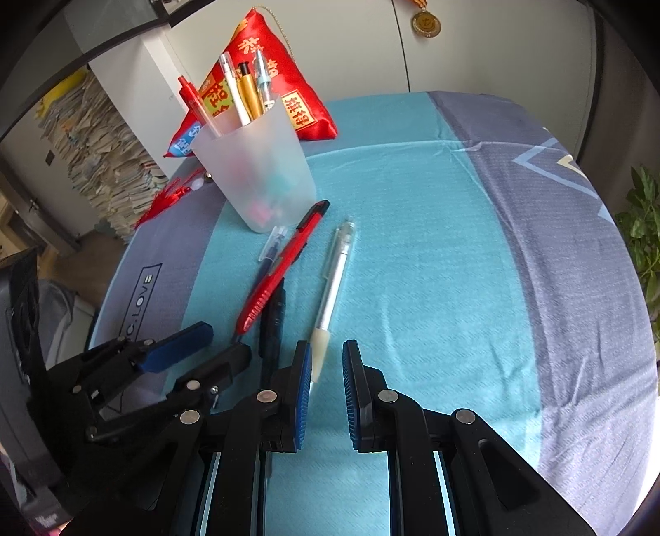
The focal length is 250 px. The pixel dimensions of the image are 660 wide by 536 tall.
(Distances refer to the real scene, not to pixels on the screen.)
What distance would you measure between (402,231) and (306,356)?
11.0 cm

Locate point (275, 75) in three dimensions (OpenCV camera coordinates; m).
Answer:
(-0.055, -0.218, 0.200)

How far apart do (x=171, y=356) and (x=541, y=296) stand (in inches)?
9.39

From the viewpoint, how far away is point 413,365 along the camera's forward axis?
12.6cm

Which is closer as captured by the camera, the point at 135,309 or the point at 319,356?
the point at 319,356

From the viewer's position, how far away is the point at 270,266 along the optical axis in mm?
180

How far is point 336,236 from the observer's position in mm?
176

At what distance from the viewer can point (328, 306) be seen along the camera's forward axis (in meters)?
0.150

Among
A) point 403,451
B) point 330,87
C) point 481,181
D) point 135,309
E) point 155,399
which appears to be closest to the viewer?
point 403,451

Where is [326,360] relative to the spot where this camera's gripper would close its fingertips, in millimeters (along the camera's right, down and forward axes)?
(-2, 8, 11)

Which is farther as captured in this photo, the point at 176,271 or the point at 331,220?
the point at 176,271

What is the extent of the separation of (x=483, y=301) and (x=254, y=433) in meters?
0.137

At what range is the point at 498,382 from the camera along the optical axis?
0.346 ft

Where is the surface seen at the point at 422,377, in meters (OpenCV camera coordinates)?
(0.050, 0.051, 0.121)

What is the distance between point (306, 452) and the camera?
0.376 ft

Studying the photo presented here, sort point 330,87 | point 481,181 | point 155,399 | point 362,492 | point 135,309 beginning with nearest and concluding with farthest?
point 362,492
point 155,399
point 481,181
point 135,309
point 330,87

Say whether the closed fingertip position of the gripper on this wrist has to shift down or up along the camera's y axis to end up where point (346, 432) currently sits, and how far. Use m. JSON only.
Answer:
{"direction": "down", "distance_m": 0.042}

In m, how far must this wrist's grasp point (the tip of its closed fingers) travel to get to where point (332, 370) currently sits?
0.015

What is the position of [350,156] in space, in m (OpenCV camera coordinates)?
(0.022, -0.123, 0.228)

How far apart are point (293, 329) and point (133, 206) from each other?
1.320 m

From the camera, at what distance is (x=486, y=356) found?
0.378 feet

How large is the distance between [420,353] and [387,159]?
17.5cm

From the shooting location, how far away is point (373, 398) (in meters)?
0.078

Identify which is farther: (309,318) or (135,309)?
(135,309)

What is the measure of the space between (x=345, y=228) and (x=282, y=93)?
0.177m

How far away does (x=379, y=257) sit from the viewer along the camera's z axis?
0.165 m

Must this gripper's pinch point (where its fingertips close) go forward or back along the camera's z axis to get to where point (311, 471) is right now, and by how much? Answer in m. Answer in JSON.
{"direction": "back", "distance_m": 0.021}
